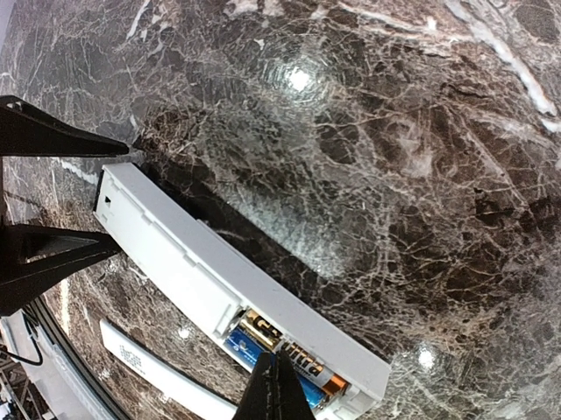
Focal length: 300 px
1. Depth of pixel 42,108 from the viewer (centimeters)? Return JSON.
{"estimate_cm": 20.5}
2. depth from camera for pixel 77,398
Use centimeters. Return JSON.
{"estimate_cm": 29.6}
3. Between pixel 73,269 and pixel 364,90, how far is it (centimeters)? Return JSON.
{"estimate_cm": 15.2}
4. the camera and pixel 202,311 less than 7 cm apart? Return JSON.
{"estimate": false}
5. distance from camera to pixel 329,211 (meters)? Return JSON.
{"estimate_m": 0.102}
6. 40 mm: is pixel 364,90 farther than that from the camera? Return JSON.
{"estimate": true}
